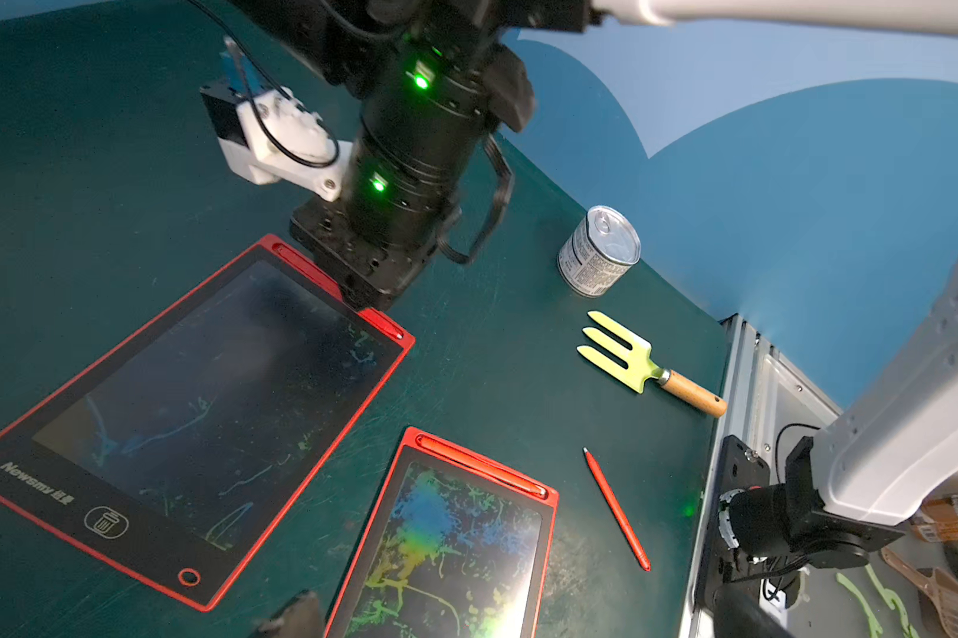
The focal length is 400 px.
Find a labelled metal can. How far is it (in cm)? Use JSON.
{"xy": [600, 249], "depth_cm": 41.0}
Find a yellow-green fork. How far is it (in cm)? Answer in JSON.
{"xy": [633, 359], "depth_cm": 44.6}
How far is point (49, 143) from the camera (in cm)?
28.0
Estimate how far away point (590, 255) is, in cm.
41.8
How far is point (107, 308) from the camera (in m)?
0.257
